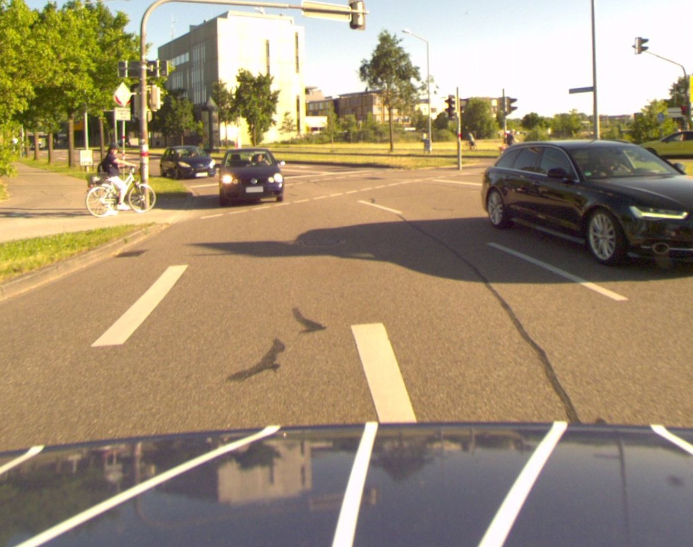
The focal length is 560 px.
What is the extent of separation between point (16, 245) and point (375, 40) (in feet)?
144

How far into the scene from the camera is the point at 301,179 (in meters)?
22.4

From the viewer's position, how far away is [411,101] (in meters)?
46.4

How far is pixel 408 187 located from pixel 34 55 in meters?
15.7

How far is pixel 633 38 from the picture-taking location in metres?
24.5

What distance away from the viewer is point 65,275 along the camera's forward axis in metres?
7.69

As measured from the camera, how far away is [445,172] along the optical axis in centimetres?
2244

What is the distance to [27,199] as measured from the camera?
56.9 ft

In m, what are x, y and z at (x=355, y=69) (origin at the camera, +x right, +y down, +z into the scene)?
(0.88, -17.91, 46.87)

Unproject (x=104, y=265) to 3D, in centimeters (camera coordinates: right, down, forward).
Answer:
(-358, -17, 873)

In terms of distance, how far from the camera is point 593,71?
18.5 metres

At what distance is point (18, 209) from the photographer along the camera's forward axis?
49.4 feet

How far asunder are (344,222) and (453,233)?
2.51 m

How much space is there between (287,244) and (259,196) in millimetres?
4876

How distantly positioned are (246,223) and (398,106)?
3976 cm

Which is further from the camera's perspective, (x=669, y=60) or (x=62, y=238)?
(x=669, y=60)

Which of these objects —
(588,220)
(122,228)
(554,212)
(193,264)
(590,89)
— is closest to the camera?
(588,220)

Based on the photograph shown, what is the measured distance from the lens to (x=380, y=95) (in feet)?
167

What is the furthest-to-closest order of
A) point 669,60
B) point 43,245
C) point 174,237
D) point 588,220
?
point 669,60, point 174,237, point 43,245, point 588,220

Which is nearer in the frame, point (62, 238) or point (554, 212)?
point (554, 212)

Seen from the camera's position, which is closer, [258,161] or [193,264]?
[193,264]

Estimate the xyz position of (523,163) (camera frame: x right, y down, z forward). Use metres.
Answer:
(2.88, -1.76, 8.67)

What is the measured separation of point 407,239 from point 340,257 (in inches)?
59.2
